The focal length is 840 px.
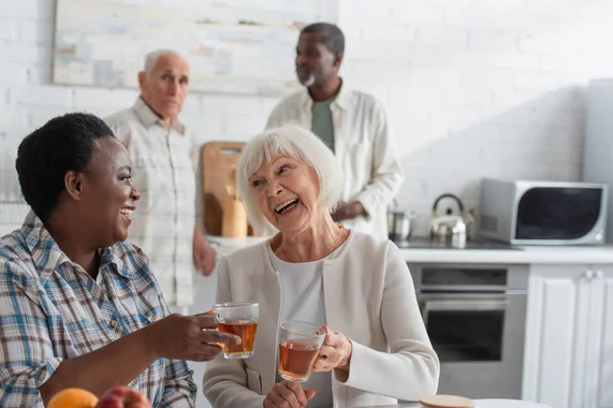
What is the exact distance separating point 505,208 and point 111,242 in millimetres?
2877

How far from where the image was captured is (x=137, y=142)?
3.29 meters

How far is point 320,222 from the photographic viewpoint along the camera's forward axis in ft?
6.76

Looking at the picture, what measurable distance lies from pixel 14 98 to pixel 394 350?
2.53m

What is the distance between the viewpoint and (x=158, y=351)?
1.42 metres

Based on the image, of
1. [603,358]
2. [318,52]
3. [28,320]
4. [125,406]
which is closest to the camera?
[125,406]

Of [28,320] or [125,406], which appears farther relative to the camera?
[28,320]

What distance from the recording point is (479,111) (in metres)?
4.43

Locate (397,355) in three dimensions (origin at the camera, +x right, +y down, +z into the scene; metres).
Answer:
(0.20, 0.33, 1.83)

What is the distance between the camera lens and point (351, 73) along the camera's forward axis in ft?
13.8

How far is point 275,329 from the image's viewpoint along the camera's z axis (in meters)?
1.96

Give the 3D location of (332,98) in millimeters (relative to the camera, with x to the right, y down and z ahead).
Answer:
(109, -447, 3540)

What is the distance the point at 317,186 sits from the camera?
2031mm

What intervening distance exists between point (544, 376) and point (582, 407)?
0.26 metres

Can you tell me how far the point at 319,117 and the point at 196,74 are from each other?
76 cm

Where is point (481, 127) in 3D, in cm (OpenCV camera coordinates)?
(93, -41, 445)

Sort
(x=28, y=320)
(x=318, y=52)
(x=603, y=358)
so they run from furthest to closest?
(x=603, y=358), (x=318, y=52), (x=28, y=320)

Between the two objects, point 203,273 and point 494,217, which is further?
point 494,217

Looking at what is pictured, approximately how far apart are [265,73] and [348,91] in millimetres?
673

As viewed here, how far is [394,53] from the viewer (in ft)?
14.0

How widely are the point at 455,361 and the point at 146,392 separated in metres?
2.44

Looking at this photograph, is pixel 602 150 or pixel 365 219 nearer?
pixel 365 219

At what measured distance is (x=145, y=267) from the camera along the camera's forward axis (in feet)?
5.95
